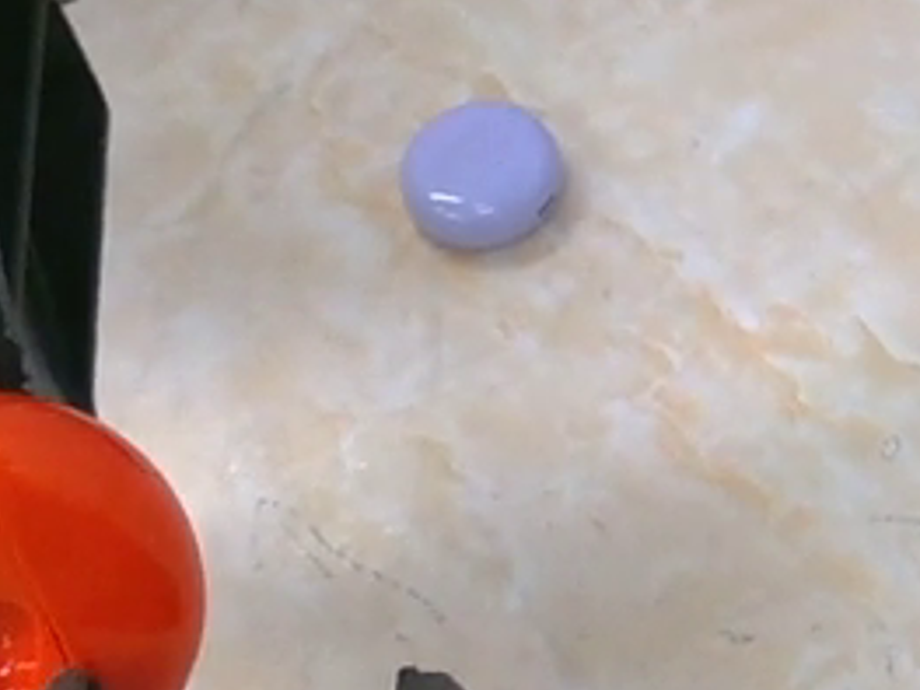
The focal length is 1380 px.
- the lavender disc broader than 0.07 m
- No.
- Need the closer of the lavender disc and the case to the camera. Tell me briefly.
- the case
